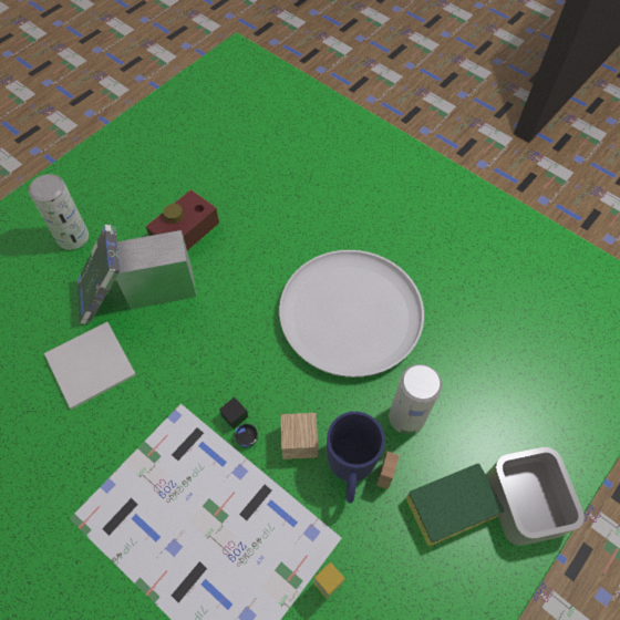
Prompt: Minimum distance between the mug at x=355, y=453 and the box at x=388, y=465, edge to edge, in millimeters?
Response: 7 millimetres

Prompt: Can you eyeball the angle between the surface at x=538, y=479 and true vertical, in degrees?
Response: 90 degrees

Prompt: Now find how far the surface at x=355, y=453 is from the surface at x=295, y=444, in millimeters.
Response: 95 millimetres

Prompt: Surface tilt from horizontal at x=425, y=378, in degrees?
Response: 0 degrees

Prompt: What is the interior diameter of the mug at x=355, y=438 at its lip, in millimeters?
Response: 67 millimetres

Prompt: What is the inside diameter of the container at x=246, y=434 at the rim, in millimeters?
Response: 30 millimetres

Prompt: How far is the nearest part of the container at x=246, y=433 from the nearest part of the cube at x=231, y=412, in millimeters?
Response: 6 millimetres

